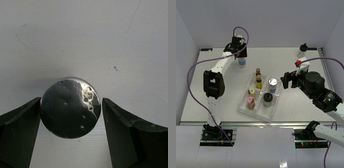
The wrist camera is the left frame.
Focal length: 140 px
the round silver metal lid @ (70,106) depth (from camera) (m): 0.13
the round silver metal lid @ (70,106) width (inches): 2
